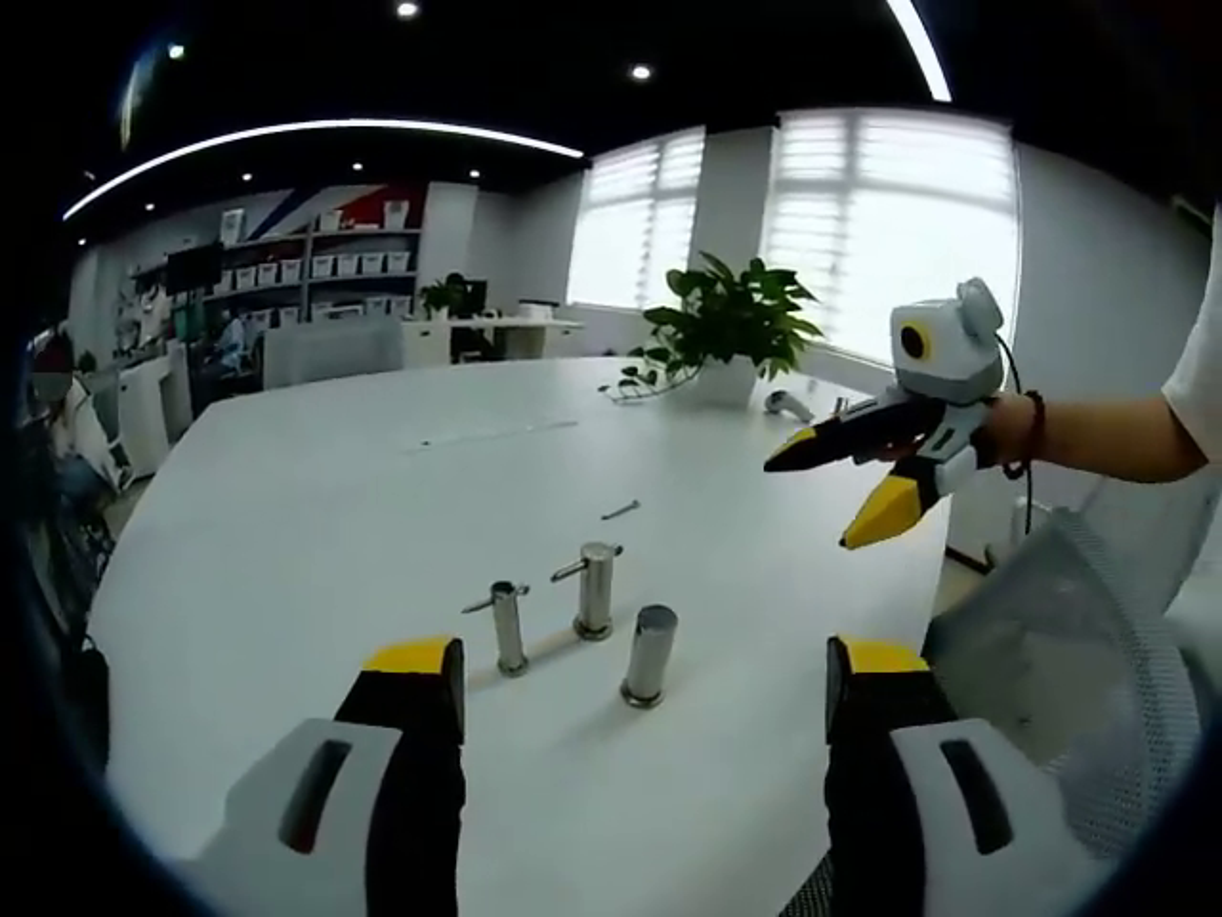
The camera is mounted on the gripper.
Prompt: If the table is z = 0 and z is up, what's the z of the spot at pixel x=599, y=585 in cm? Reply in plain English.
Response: Its height is 4.6 centimetres.

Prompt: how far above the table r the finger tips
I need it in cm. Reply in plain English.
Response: The tips are 10.4 centimetres up.

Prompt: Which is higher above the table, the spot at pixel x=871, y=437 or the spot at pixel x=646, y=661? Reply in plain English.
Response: The spot at pixel x=871, y=437 is higher.

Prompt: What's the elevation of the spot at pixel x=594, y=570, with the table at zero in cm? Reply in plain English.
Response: It's 5.7 centimetres up.

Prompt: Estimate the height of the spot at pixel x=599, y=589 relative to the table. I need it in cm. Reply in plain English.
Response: It's 4.2 centimetres up.

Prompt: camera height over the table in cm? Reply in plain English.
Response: The camera is at 20.1 centimetres.

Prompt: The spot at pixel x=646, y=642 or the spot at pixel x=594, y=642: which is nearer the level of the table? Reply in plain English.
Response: The spot at pixel x=594, y=642 is lower.

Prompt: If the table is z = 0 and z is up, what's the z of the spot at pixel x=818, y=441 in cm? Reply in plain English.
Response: Its height is 12.9 centimetres.

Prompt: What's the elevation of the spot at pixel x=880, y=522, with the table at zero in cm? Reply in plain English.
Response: It's 12.6 centimetres up.

